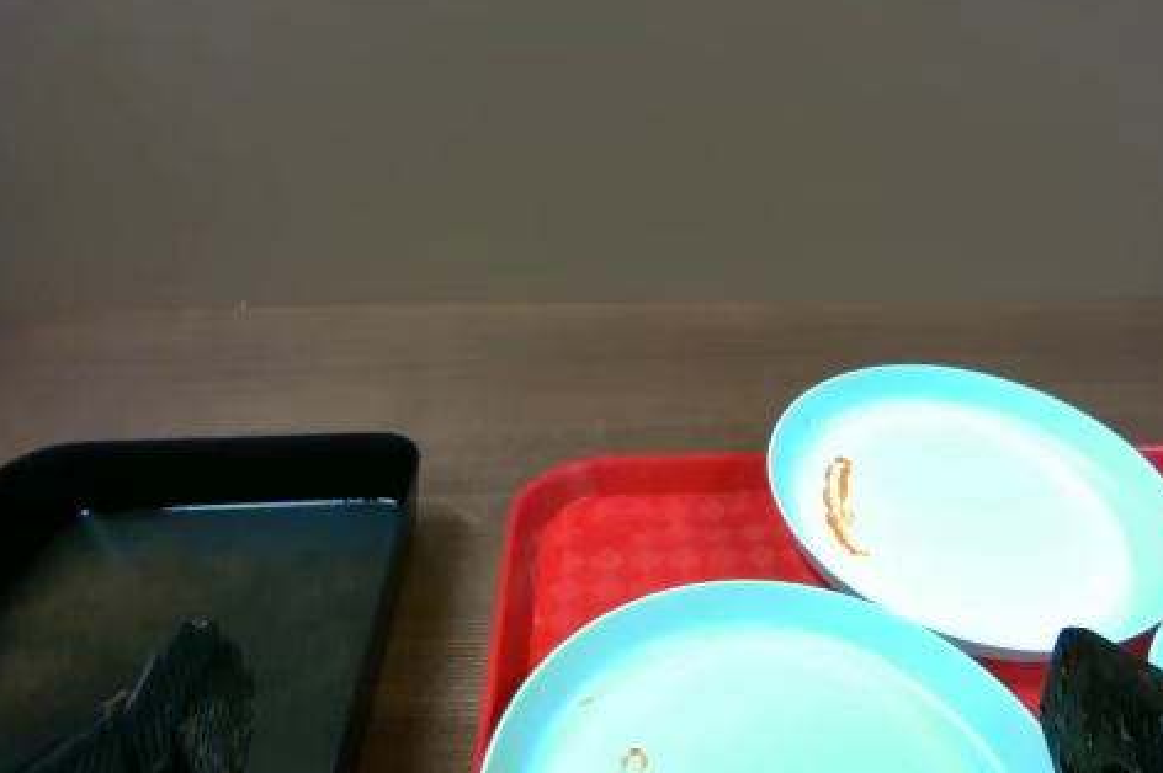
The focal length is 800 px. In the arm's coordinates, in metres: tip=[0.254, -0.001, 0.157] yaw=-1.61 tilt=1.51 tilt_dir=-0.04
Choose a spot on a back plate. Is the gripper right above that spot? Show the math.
Back plate: at (979, 500)
Going straight down, the gripper lands: below the picture
Offset right in the picture ≈ 0.163 m
Offset up in the picture ≈ 0.246 m
Picture right, in the arm's axes = (cos(yaw), sin(yaw)) = (cos(-1.61), sin(-1.61)) = (-0.039, -0.999)
Picture up, in the arm's axes = (-sin(yaw), cos(yaw)) = (0.999, -0.039)
Move = offset right * picture right + offset up * picture up = 0.163 * (-0.039, -0.999) + 0.246 * (0.999, -0.039) = (0.239, -0.172) m
Target = tip + move = (0.254, -0.001) + (0.239, -0.172) = (0.493, -0.173) m
Length of the move = sqrt(0.239^2 + (-0.172)^2) = 0.294 m
Lined up (within 0.02 m)? 0.294 >= 0.02, so no
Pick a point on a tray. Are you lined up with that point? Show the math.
Tray: at (595, 537)
Going straight down, the gripper lands: below the picture
Offset right in the picture ≈ -0.021 m
Offset up in the picture ≈ 0.225 m
Picture right, in the arm's axes = (cos(yaw), sin(yaw)) = (cos(-1.61), sin(-1.61)) = (-0.039, -0.999)
Picture up, in the arm's axes = (-sin(yaw), cos(yaw)) = (0.999, -0.039)
Move = offset right * picture right + offset up * picture up = -0.021 * (-0.039, -0.999) + 0.225 * (0.999, -0.039) = (0.226, 0.012) m
Target = tip + move = (0.254, -0.001) + (0.226, 0.012) = (0.480, 0.011) m
Length of the move = sqrt(0.226^2 + 0.012^2) = 0.226 m
Lined up (within 0.02 m)? 0.226 >= 0.02, so no
